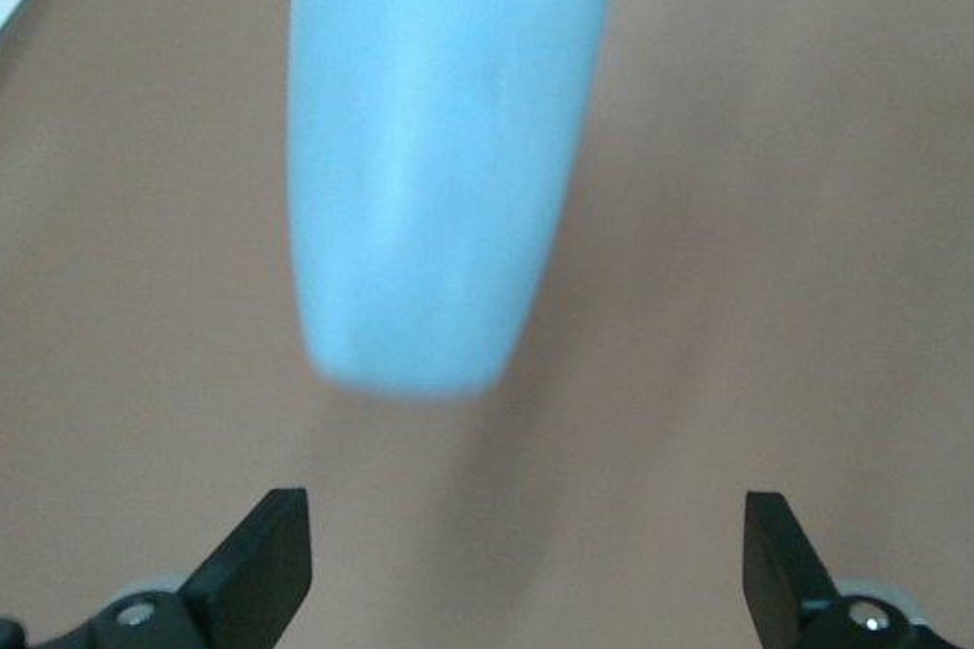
To get the tool pointing straight at the light blue cup at pixel (446, 39), which way do I go and by how much?
(a) left by 14 mm, down by 106 mm
(b) left by 14 mm, up by 106 mm
Answer: b
Estimate the distance between the camera and the light blue cup at pixel (446, 39).
(a) 15 mm
(b) 141 mm
(c) 32 mm
(d) 68 mm
Answer: b
